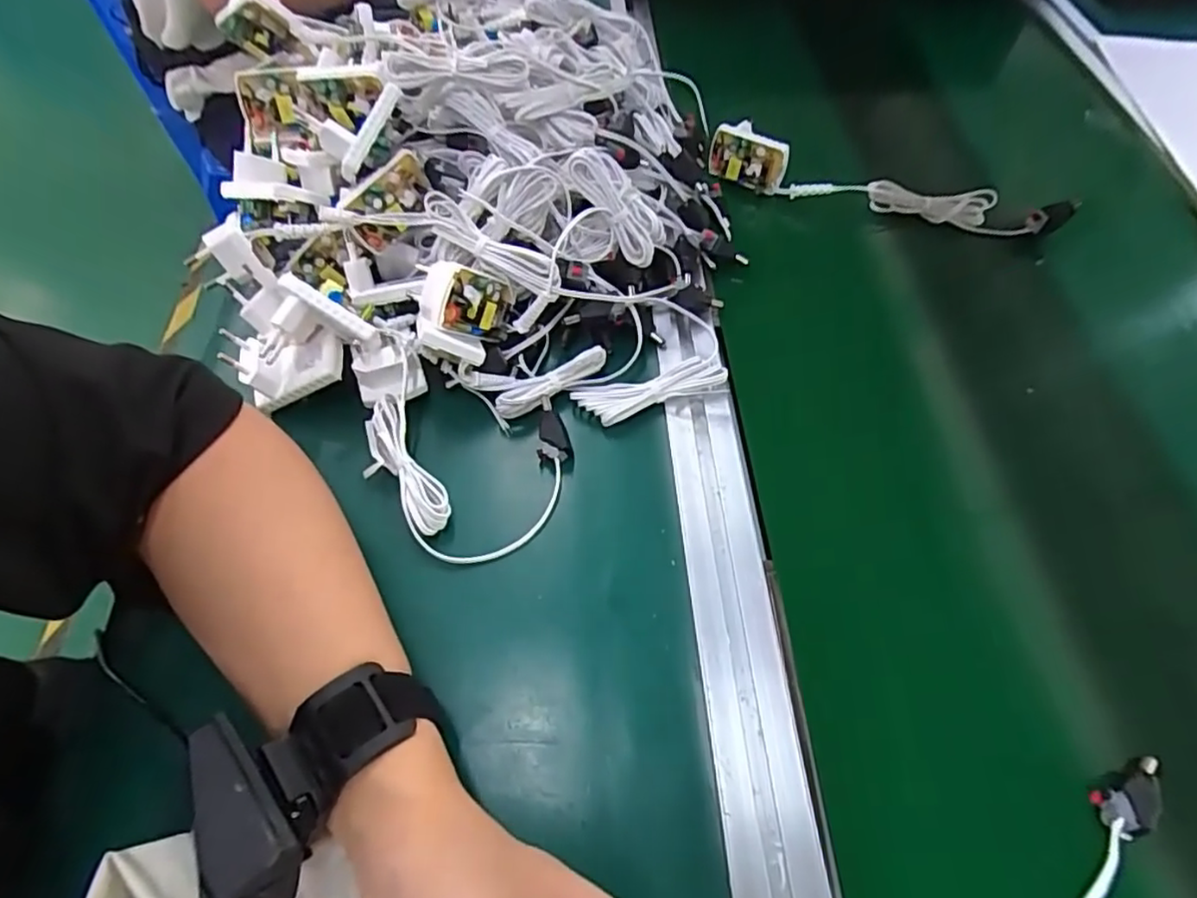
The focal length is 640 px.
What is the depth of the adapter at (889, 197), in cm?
48.8
